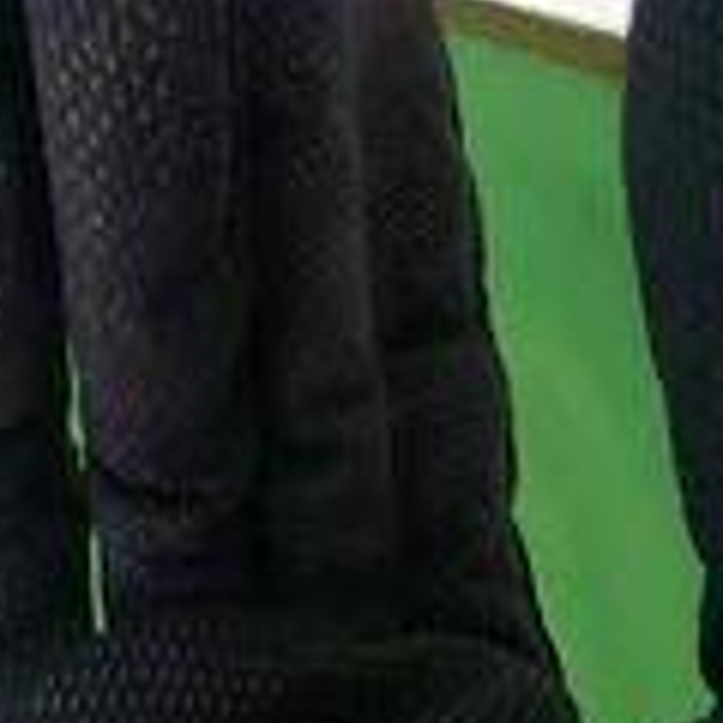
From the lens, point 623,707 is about 115.6 cm away.
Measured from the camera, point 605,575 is 114.9 cm away.
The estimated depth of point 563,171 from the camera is 112.8 cm.
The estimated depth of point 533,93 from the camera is 112.2 cm.
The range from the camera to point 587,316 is 113.5 cm.
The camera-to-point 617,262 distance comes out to 113.3 cm.
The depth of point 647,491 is 114.4 cm.
